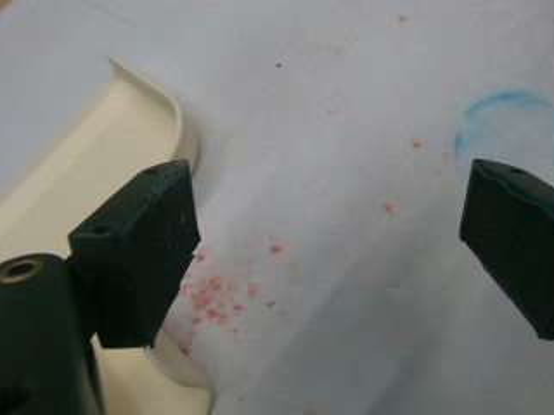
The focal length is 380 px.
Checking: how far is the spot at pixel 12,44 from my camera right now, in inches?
12 inches.
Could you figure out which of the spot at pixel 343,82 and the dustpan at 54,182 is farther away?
The dustpan at 54,182.
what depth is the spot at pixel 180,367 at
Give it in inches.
5 inches.
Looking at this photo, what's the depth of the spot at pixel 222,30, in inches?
9 inches.
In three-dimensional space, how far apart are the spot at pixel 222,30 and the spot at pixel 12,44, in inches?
7 inches.
